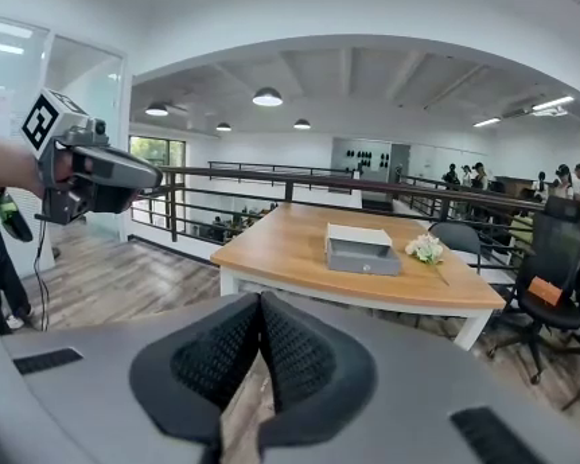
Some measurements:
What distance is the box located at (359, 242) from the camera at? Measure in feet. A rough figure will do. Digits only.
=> 3
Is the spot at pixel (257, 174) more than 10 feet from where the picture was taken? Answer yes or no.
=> No
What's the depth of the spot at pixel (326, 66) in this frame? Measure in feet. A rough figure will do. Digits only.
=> 14
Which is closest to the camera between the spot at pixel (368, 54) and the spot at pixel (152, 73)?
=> spot at pixel (152, 73)
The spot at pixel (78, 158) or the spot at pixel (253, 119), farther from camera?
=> spot at pixel (253, 119)
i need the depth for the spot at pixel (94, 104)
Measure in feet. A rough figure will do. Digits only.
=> 5
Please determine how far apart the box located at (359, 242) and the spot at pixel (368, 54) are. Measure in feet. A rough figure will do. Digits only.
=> 18
